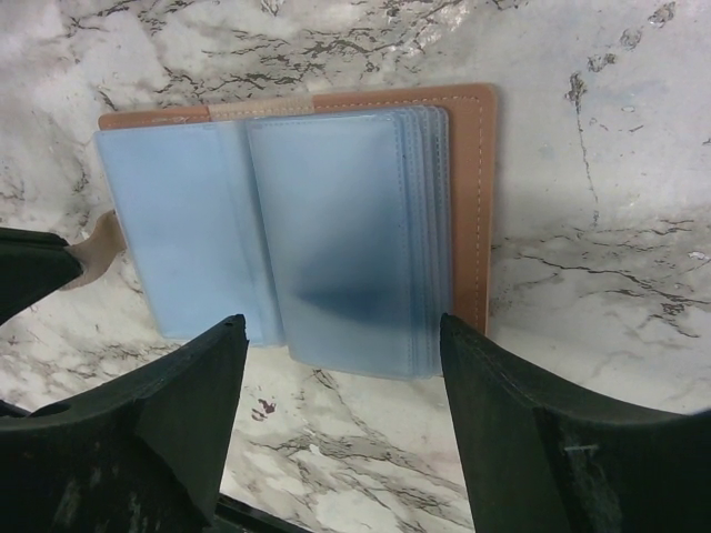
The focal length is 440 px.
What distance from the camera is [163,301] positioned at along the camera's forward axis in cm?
19.8

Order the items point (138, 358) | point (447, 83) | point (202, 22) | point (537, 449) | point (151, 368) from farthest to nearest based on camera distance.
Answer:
1. point (138, 358)
2. point (202, 22)
3. point (447, 83)
4. point (151, 368)
5. point (537, 449)

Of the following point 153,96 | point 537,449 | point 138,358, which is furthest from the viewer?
point 138,358

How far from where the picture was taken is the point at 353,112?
0.447 ft

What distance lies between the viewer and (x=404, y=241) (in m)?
0.14

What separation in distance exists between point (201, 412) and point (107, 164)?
0.12 meters

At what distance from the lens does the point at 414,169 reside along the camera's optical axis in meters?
0.13

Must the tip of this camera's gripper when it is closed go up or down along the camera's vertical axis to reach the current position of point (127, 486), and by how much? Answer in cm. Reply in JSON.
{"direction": "down", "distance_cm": 1.7}

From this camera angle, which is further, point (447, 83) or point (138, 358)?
point (138, 358)

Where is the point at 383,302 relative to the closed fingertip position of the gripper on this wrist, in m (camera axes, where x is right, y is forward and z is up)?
(0.014, 0.003, 0.008)

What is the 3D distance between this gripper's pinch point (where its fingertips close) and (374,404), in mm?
65

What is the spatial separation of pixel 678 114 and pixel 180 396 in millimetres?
140

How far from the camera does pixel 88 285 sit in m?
0.25

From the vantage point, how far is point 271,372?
215 millimetres

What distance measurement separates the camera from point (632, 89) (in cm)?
11.3

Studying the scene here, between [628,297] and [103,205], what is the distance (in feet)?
0.75

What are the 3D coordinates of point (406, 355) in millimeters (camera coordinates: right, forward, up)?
(17, 159, -31)

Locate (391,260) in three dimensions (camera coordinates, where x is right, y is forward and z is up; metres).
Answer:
(0.011, 0.145, 0.003)

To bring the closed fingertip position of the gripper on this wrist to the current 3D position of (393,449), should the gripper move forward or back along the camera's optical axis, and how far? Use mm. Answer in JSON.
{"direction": "forward", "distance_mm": 55}

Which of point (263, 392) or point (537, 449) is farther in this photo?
point (263, 392)

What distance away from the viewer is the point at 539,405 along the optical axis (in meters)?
0.07

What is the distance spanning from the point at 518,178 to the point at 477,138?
0.02 m

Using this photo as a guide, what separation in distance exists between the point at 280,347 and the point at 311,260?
0.06 m

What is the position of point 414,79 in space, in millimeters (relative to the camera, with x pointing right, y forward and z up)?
(17, 133, 58)

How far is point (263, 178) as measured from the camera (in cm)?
15.0

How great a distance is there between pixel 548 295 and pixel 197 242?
135 mm

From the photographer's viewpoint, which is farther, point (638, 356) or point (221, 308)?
point (221, 308)
